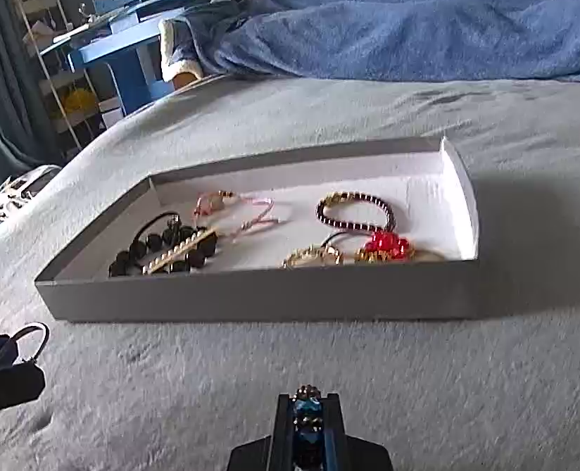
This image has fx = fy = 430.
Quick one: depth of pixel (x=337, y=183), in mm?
Close to 383 mm.
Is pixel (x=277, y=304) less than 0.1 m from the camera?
nope
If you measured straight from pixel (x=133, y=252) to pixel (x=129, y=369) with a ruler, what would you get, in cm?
I get 13.2 cm.
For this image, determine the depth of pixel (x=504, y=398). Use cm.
It's roughly 15.9 cm from the lens.
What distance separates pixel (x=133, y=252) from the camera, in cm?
Looks like 33.9 cm.
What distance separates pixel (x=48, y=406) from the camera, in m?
The camera is 0.212 m from pixel (x=48, y=406).
